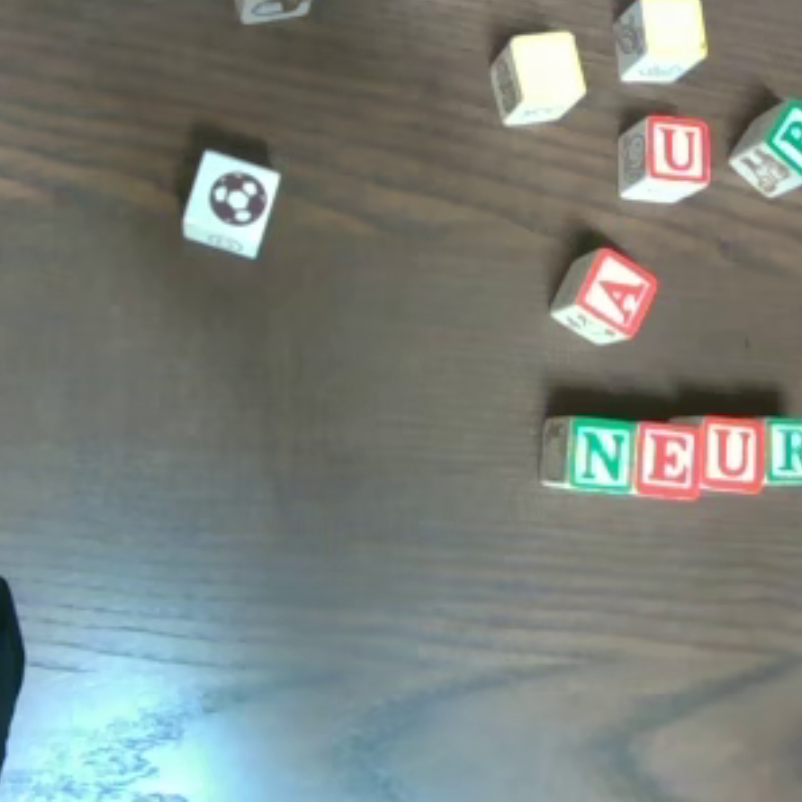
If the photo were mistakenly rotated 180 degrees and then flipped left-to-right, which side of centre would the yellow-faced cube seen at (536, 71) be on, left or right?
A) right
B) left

A) right

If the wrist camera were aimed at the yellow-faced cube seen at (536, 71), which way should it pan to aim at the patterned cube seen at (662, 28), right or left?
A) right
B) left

A) right

